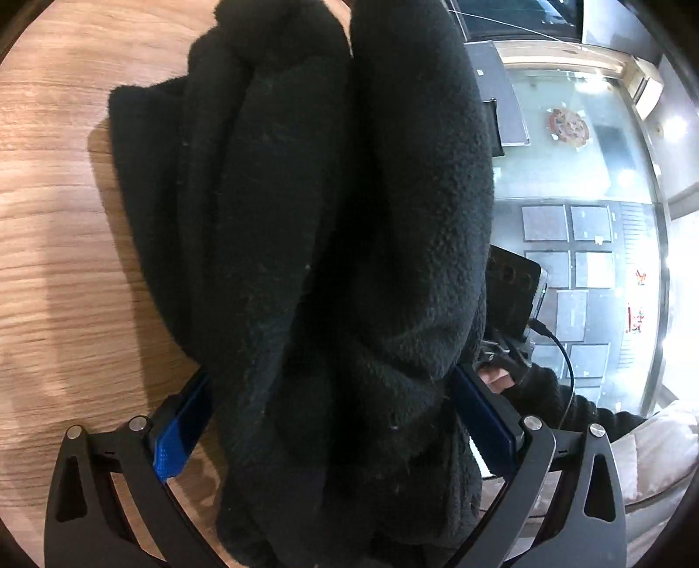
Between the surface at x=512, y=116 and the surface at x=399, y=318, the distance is 1784 millimeters.
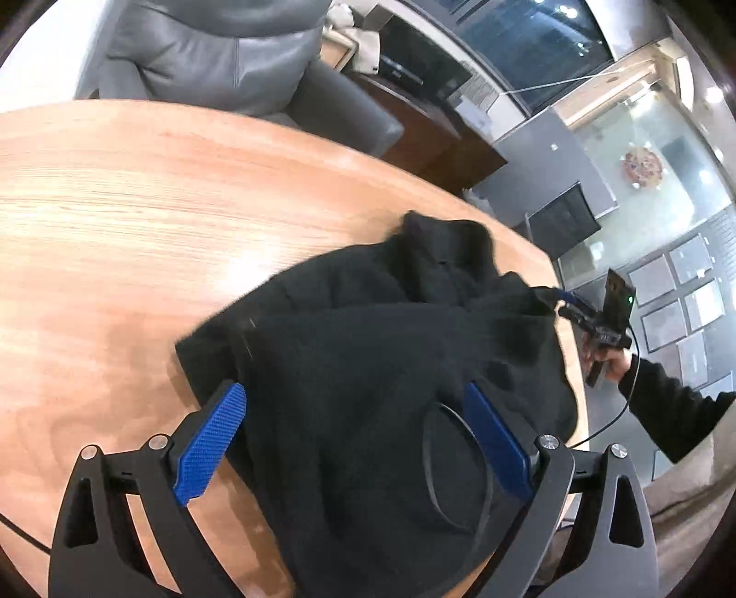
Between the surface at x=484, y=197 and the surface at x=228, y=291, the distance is 2048 millimeters.
